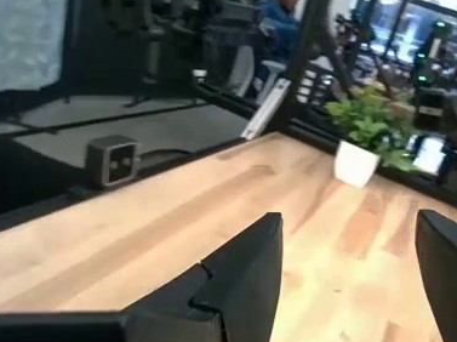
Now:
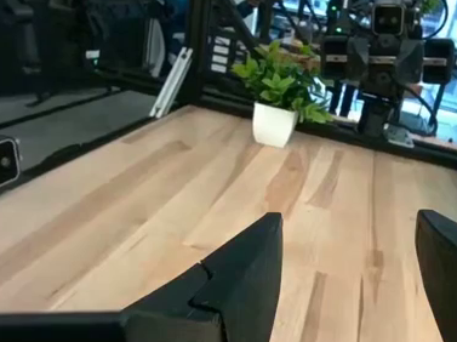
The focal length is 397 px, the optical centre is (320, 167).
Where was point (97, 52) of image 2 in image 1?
[204, 72]
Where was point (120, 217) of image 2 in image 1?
[212, 230]
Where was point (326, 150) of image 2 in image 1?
[402, 198]
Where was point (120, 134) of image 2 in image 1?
[215, 150]
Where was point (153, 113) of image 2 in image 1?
[244, 134]
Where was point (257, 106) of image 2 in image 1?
[343, 143]
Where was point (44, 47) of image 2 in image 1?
[162, 62]
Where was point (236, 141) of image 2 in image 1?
[318, 174]
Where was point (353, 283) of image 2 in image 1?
[424, 340]
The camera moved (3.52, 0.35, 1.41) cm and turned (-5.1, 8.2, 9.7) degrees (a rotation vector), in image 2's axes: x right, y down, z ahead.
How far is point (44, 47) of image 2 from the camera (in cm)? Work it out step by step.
In image 1: (162, 62)
Lens distortion: too large to triangulate
Depth by eye: about 70.4 cm
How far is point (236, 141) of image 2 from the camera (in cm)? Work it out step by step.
In image 1: (318, 174)
Lens distortion: small
Without the rotation = (318, 174) rotated by (5.1, -8.2, -9.7) degrees = (259, 144)
Disparity in x = 259 - 236 = 23 px
Pixels from centre = 259 - 320 = -61 px
Depth = (focal length * move right - pixels from centre * move ahead) / disparity = (397 * 3.52 - (-61) * 1.41) / 23 = (1397.44 - (-86.01)) / 23 = 1483.45 / 23 = 64.5 cm
